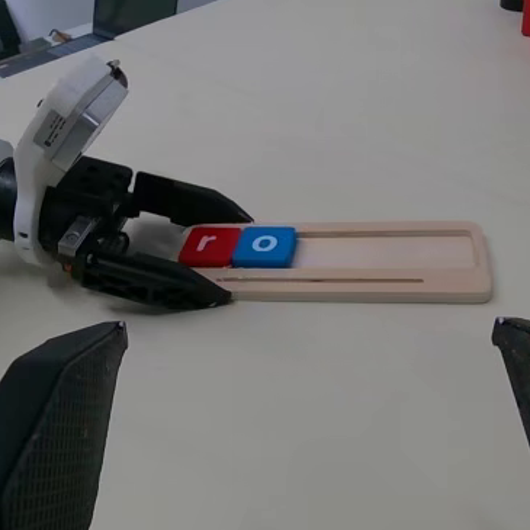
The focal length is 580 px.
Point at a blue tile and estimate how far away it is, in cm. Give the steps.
Location: (266, 249)
Endpoints: (237, 247), (295, 247)
Size in the image = 295 - 237 = 58 px
True size: about 3.2 cm
Distance from the camera = focal length * true size / size in the image = 580 * 3.2 / 58 = 32.0 cm
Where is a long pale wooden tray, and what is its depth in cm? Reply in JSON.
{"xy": [414, 260], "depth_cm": 30.5}
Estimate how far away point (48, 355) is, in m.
0.08
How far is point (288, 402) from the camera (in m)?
0.25
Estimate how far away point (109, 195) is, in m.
0.30
